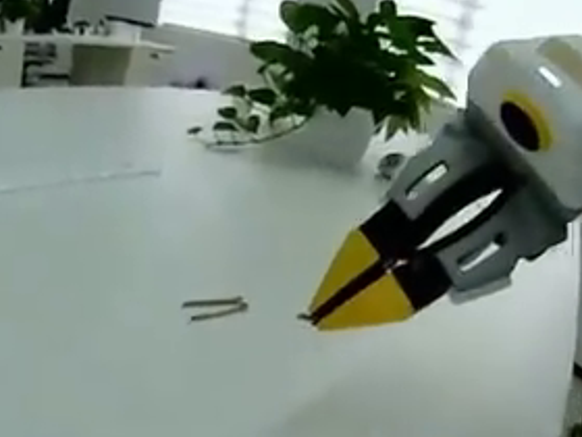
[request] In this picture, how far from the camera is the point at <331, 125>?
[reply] 32.2 in
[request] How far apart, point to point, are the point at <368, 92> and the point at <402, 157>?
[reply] 7.2 in
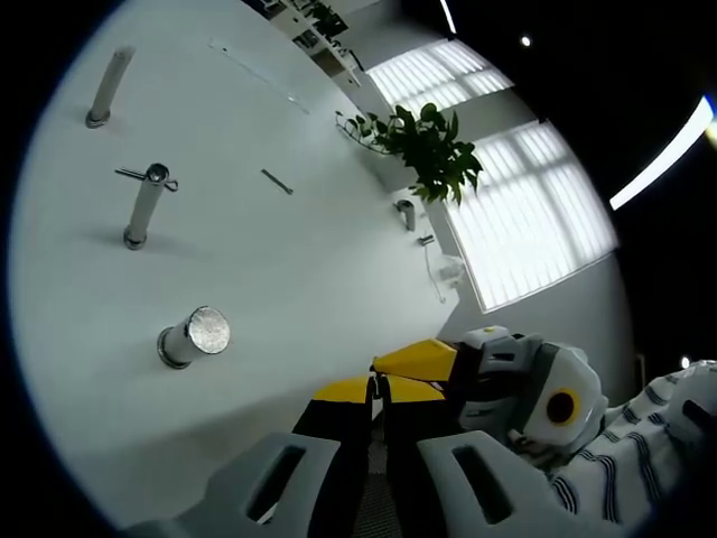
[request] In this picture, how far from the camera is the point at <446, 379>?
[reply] 5.1 in
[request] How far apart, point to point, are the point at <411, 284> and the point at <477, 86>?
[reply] 129.1 in
